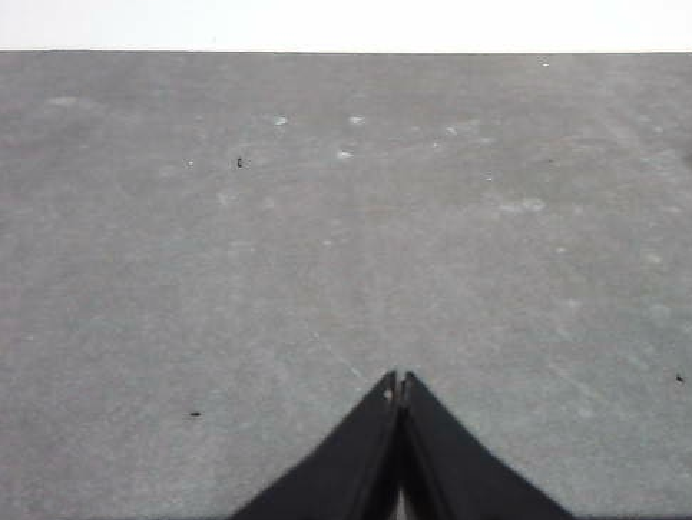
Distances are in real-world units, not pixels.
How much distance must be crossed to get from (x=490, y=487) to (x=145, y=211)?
369 mm

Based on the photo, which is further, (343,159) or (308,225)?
(343,159)

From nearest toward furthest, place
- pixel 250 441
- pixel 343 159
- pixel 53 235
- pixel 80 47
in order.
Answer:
pixel 250 441
pixel 53 235
pixel 343 159
pixel 80 47

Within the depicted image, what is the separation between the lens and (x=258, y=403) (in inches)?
11.09

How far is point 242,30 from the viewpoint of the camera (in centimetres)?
68.7

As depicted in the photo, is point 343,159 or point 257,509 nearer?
point 257,509

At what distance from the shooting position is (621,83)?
0.64 meters

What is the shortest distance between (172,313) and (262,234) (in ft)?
0.28

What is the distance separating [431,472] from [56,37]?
0.71 metres

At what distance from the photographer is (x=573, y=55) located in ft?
2.34

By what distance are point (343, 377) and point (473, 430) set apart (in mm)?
63

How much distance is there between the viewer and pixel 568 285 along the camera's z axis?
35.3 centimetres

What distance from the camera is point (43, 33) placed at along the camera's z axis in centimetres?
67.8

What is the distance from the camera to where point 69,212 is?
41.7 centimetres

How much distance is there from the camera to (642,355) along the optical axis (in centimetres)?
30.5

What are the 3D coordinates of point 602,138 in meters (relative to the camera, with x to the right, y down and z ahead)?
(0.211, -0.101, 0.523)

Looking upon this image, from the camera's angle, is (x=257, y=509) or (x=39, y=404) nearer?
(x=257, y=509)

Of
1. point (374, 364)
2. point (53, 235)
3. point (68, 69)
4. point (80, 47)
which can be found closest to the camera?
point (374, 364)

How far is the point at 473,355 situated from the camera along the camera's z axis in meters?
0.31

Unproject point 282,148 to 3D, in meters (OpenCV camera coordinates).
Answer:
(-0.047, -0.085, 0.499)

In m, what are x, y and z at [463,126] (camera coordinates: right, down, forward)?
(0.098, -0.112, 0.539)

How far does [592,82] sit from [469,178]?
10.46 inches
